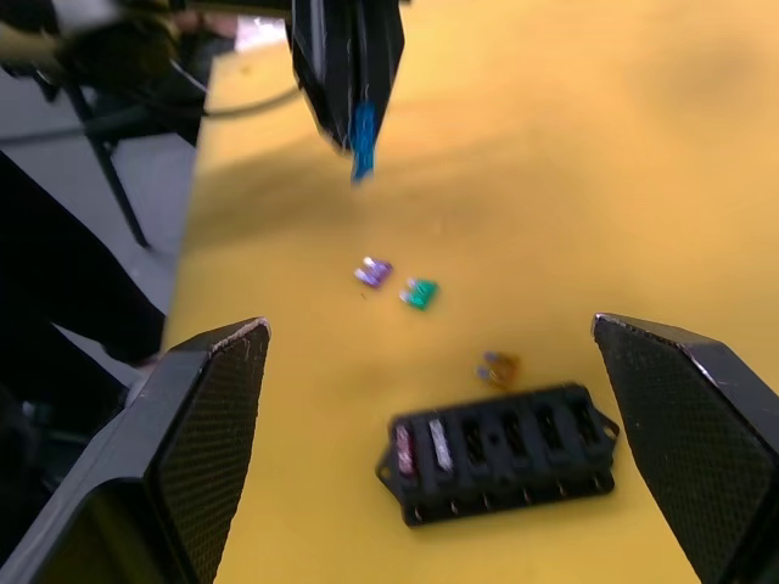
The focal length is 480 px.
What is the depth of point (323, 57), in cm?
13.0
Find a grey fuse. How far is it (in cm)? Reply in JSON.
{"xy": [441, 447], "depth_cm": 19.7}
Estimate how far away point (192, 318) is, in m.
0.299
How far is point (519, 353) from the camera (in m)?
0.244
